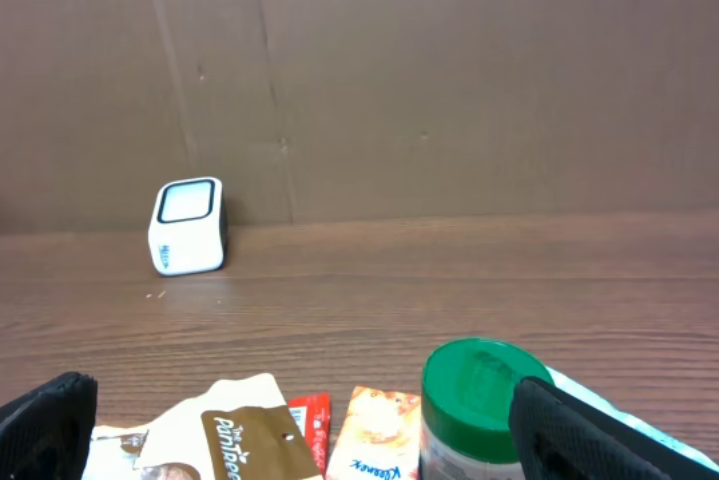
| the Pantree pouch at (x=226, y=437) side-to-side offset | left: 0.052 m |
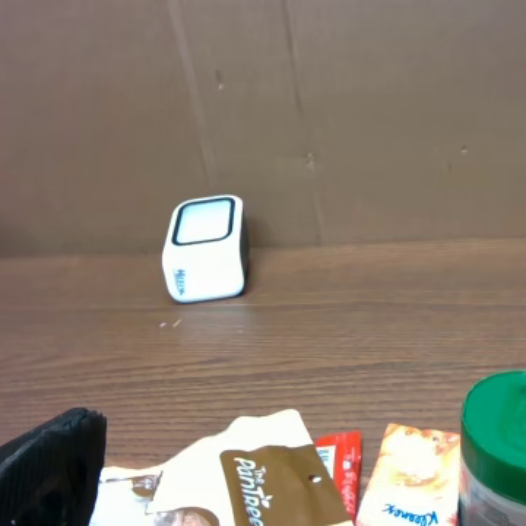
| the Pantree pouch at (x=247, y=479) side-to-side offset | left: 0.052 m |
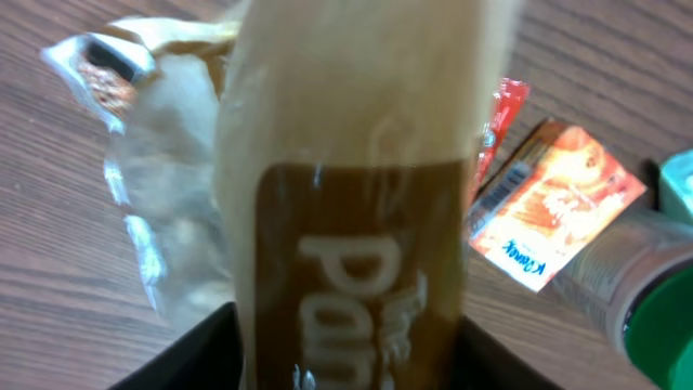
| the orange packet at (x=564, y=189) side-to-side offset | right: 0.105 m |
